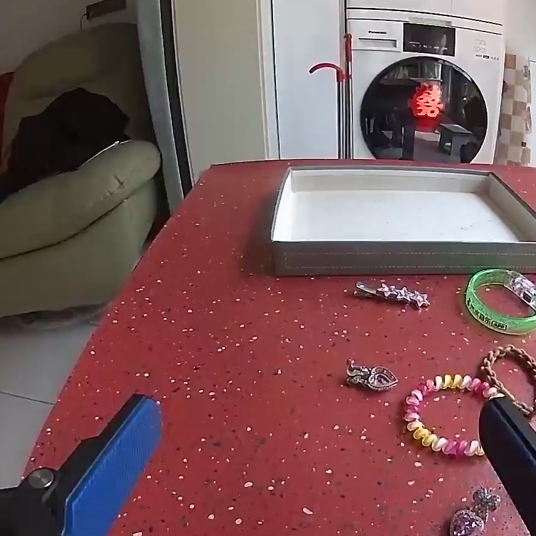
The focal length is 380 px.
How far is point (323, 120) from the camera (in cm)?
132.6
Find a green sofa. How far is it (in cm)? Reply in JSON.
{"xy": [49, 231], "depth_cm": 84.3}
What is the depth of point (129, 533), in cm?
15.7
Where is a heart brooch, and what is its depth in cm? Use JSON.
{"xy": [472, 517], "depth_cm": 15.9}
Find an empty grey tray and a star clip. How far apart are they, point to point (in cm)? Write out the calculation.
Empty grey tray: at (413, 262), depth ≈ 33.0 cm
Star clip: at (392, 294), depth ≈ 30.6 cm
Gap across the image ≈ 3.7 cm
Depth gap = 33.0 - 30.6 = 2.4 cm
Total distance = √(gap across the image² + depth gap²) = √(3.7² + 2.4²) = 4.4 cm
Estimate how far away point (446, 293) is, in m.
0.318
